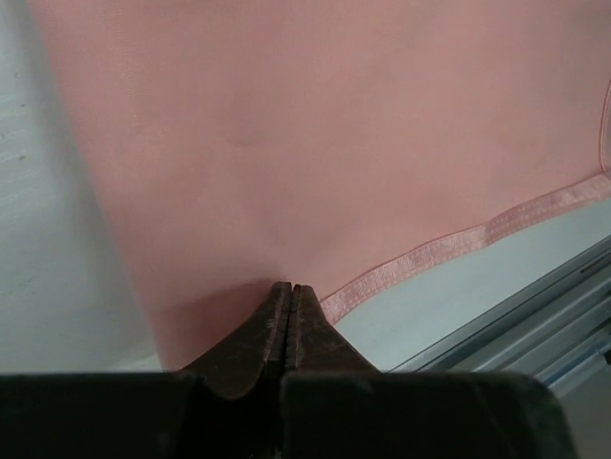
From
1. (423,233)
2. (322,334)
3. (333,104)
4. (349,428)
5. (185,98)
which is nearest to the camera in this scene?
(349,428)

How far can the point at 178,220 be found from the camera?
5.39 inches

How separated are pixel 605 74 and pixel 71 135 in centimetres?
22.2

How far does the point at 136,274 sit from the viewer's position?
139mm

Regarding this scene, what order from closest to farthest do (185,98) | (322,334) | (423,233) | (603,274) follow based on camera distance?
(322,334), (185,98), (423,233), (603,274)

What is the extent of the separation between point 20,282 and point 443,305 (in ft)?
0.58

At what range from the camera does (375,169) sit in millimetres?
165

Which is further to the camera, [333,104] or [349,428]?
[333,104]

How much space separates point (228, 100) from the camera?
5.16 inches

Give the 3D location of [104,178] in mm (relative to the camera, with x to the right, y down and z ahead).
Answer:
(-55, -14, 124)

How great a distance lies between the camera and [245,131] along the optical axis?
13.7 centimetres

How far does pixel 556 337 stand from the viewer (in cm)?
28.9

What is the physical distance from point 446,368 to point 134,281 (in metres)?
0.18

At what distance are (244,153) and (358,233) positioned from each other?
57 mm

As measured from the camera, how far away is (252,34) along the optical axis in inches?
5.00

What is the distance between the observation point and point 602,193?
0.22 meters

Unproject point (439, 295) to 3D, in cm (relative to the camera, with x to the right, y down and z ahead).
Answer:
(6.4, 3.2, 21.4)

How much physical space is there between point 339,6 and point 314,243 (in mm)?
78

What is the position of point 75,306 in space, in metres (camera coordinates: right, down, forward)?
(-0.070, 0.023, 0.135)

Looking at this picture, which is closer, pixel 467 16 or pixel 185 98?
pixel 185 98

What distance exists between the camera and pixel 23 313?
0.13 meters

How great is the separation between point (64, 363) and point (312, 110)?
112mm
